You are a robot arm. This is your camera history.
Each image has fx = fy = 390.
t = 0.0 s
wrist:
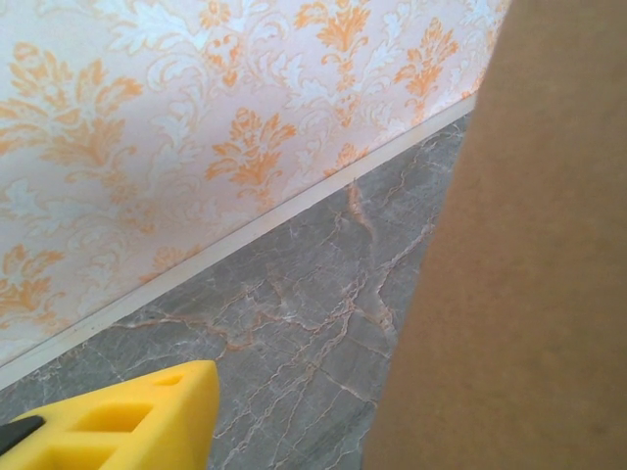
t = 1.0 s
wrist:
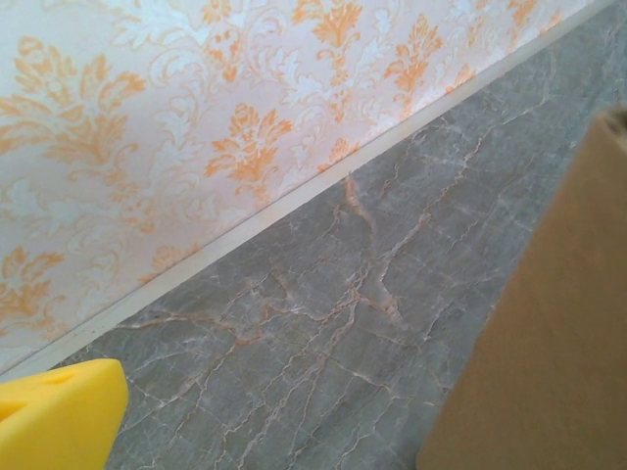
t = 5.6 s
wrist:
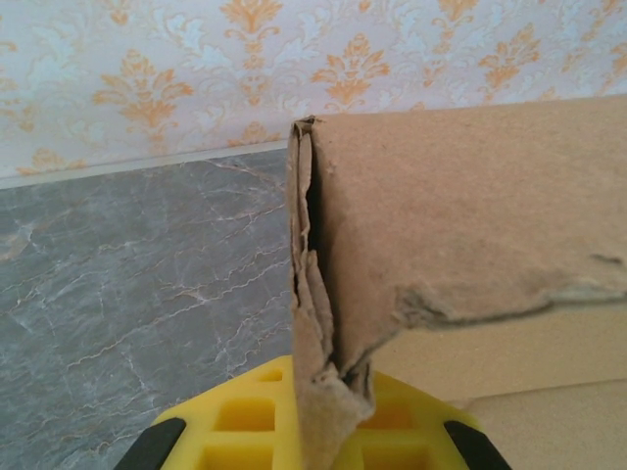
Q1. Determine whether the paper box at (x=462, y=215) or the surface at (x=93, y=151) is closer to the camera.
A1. The paper box at (x=462, y=215)

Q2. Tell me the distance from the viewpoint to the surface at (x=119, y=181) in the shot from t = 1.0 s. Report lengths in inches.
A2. 7.3 in

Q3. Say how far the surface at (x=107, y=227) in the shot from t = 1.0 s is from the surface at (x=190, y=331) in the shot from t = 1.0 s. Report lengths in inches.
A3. 2.7 in

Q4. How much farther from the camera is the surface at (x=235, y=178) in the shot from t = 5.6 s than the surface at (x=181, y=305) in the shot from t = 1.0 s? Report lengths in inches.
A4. 2.0 in

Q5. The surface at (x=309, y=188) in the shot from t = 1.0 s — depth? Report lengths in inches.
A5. 10.2 in

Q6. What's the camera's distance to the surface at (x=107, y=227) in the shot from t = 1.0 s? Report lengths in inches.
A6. 7.7 in

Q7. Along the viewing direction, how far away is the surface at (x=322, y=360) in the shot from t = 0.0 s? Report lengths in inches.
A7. 7.4 in

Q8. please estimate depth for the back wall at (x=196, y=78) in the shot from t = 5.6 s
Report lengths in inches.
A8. 9.7 in

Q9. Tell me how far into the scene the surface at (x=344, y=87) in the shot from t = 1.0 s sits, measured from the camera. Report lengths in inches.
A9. 9.7 in

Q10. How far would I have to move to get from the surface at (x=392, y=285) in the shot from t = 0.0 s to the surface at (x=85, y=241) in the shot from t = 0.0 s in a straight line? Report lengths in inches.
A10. 6.4 in

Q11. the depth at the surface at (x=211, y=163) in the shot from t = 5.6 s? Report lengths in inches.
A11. 10.4 in

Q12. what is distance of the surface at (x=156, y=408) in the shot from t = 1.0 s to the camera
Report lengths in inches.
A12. 7.0 in

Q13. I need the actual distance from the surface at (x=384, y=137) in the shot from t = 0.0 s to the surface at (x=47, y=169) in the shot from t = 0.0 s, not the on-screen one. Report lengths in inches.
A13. 8.4 in

